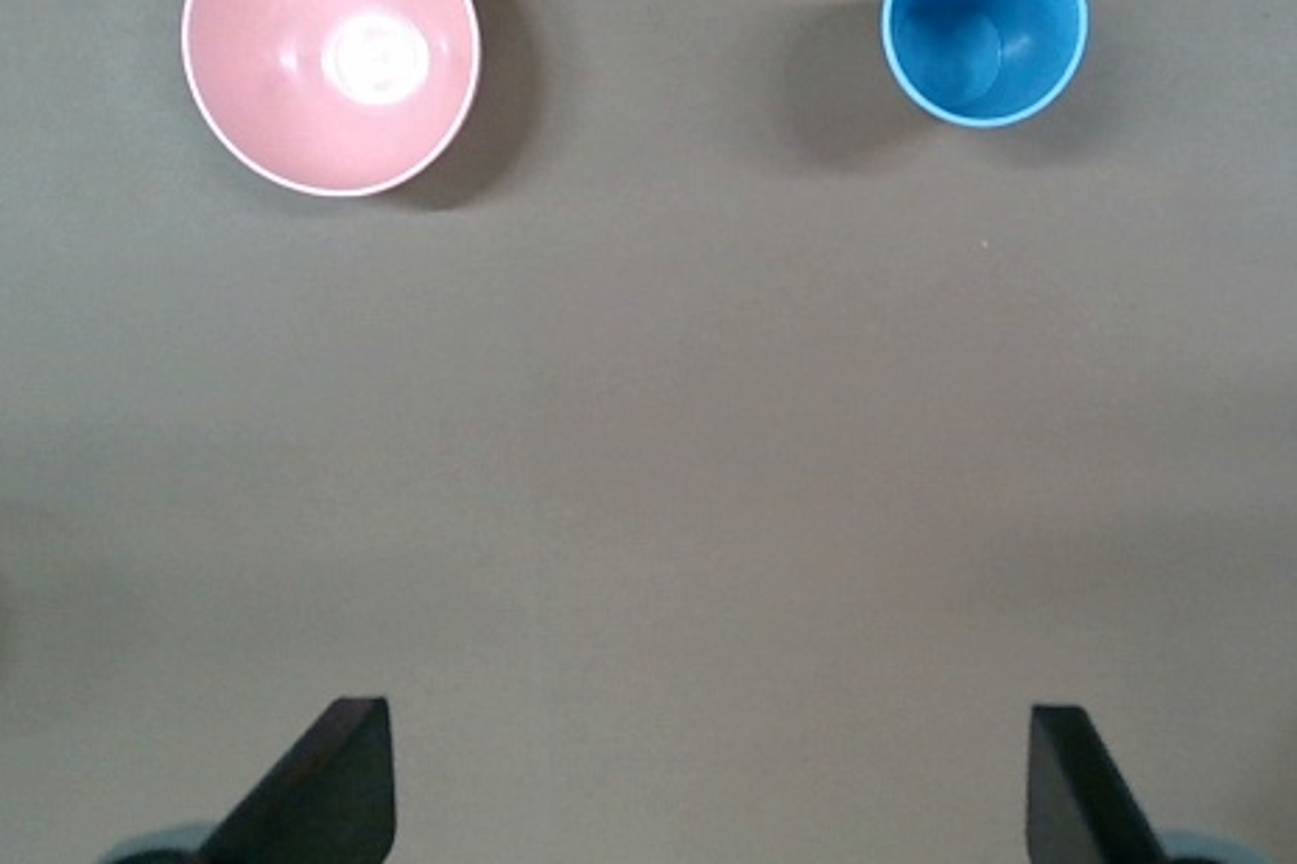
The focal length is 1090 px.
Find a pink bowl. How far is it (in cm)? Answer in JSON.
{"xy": [328, 15], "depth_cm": 52.6}
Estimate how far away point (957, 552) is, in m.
0.57
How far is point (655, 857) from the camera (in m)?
0.59
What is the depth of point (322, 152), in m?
0.52
